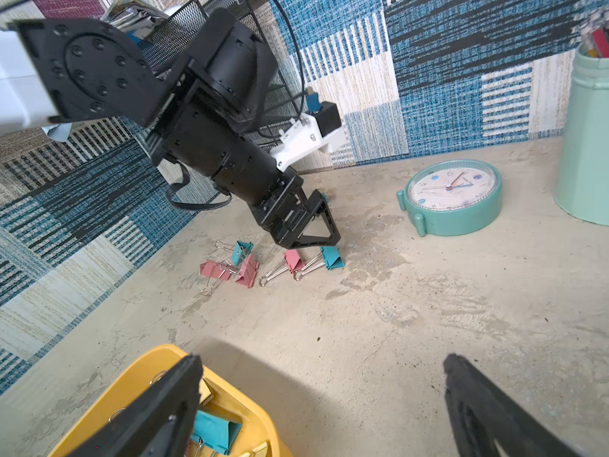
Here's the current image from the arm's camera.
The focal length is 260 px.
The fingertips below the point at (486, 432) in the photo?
no
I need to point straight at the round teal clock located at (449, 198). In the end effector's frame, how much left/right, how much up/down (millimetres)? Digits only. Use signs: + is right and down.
(173, 38)
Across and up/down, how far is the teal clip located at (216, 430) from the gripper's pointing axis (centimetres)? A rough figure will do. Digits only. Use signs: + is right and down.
(-11, 20)
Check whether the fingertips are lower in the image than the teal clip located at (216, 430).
no
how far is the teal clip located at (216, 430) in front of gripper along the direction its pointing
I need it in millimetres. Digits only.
81
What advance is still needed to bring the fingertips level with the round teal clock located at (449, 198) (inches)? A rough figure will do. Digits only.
11
